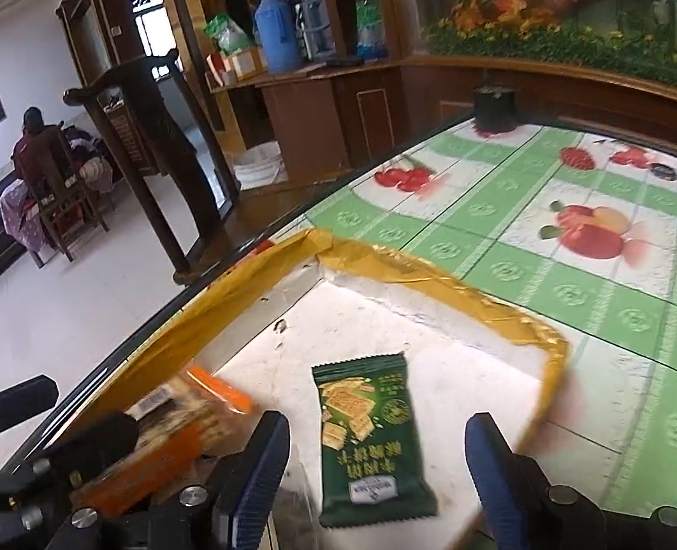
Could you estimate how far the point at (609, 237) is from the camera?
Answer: 0.260 m
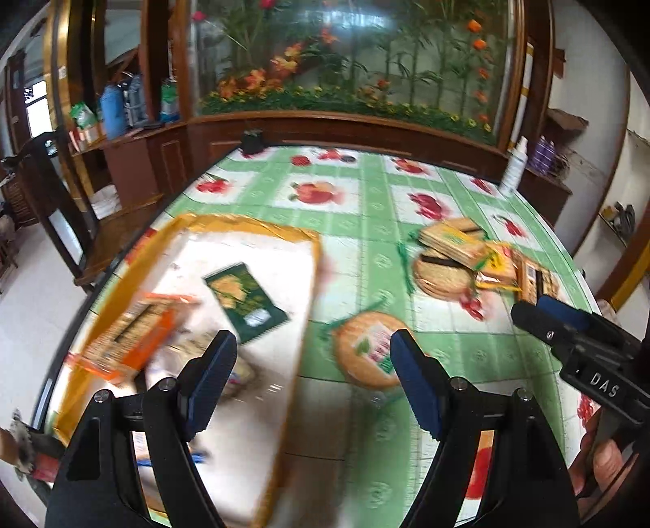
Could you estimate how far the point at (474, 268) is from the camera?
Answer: 0.248 m
